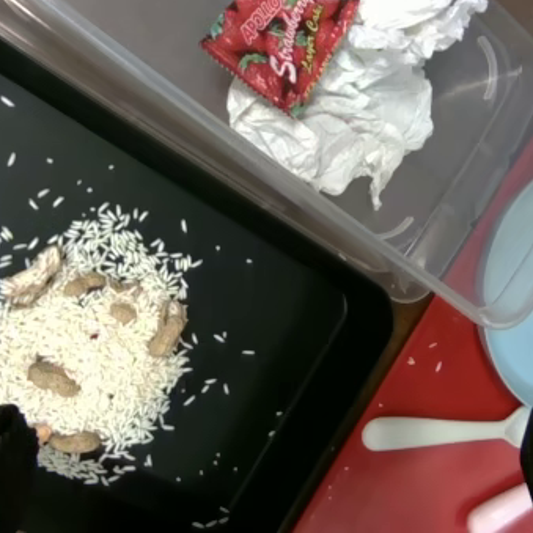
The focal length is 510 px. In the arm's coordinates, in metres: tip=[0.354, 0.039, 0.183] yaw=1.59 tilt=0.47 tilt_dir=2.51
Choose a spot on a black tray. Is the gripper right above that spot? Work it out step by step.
Black tray: pixel (301, 312)
Where the gripper would land: (174, 283)
Gap right in the image ≈ 0.074 m
Gap up in the image ≈ -0.020 m
Image right, in the arm's axes = (cos(yaw), sin(yaw)) = (cos(1.59), sin(1.59)) = (-0.019, 1.000)
Image up, in the arm's axes = (-sin(yaw), cos(yaw)) = (-1.000, -0.019)
Move = gap right × image right + gap up × image up = 0.074 × (-0.019, 1.000) + (-0.020) × (-1.000, -0.019) = (0.019, 0.074) m
Target = tip + move = (0.354, 0.039) + (0.019, 0.074) = (0.373, 0.113) m
Distance to move = √(0.019² + 0.074²) = 0.076 m
Lined up (within 0.02 m)? 0.076 ≥ 0.02, so no
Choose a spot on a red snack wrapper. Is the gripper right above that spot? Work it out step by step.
Red snack wrapper: pixel (280, 29)
Where the gripper would land: (174, 283)
Gap right in the image ≈ 0.048 m
Gap up in the image ≈ 0.129 m
Image right, in the arm's axes = (cos(yaw), sin(yaw)) = (cos(1.59), sin(1.59)) = (-0.019, 1.000)
Image up, in the arm's axes = (-sin(yaw), cos(yaw)) = (-1.000, -0.019)
Move = gap right × image right + gap up × image up = 0.048 × (-0.019, 1.000) + 0.129 × (-1.000, -0.019) = (-0.130, 0.046) m
Target = tip + move = (0.354, 0.039) + (-0.130, 0.046) = (0.224, 0.085) m
Distance to move = √((-0.130)² + 0.046²) = 0.138 m
Lined up (within 0.02 m)? 0.138 ≥ 0.02, so no
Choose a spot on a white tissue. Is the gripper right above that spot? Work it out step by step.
White tissue: pixel (363, 123)
Where the gripper would land: (174, 283)
Gap right in the image ≈ 0.102 m
Gap up in the image ≈ 0.088 m
Image right, in the arm's axes = (cos(yaw), sin(yaw)) = (cos(1.59), sin(1.59)) = (-0.019, 1.000)
Image up, in the arm's axes = (-sin(yaw), cos(yaw)) = (-1.000, -0.019)
Move = gap right × image right + gap up × image up = 0.102 × (-0.019, 1.000) + 0.088 × (-1.000, -0.019) = (-0.090, 0.100) m
Target = tip + move = (0.354, 0.039) + (-0.090, 0.100) = (0.264, 0.139) m
Distance to move = √((-0.090)² + 0.100²) = 0.135 m
Lined up (within 0.02 m)? 0.135 ≥ 0.02, so no
